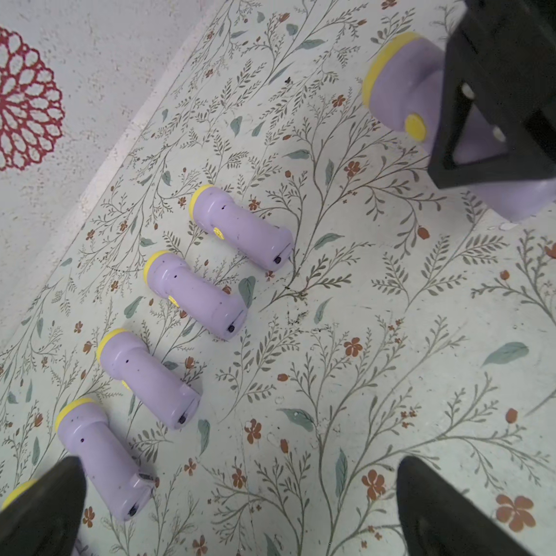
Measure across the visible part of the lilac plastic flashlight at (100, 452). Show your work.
True size ≈ 12.3 cm
Edges: (67, 405), (141, 509)
Size in pixels = sqrt((141 - 67)^2 + (509 - 405)^2) = 128 px
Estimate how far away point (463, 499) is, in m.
0.075
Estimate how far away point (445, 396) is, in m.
0.216
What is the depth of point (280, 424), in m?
0.265
